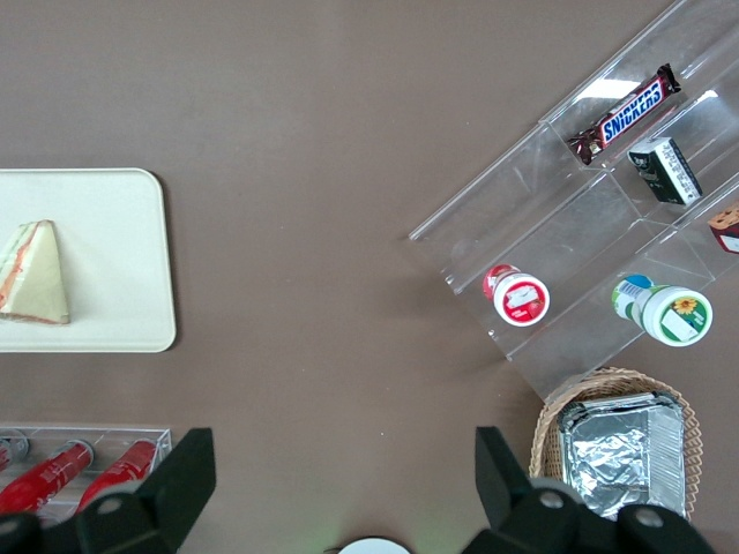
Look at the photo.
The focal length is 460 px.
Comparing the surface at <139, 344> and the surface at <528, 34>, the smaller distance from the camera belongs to the surface at <528, 34>.
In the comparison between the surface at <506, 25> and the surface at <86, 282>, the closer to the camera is the surface at <506, 25>.
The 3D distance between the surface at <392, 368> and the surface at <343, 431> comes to 0.120 m.
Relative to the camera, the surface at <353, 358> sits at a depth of 0.636 m.
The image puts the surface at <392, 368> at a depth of 0.637 m.
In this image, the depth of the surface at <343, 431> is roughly 0.660 m.
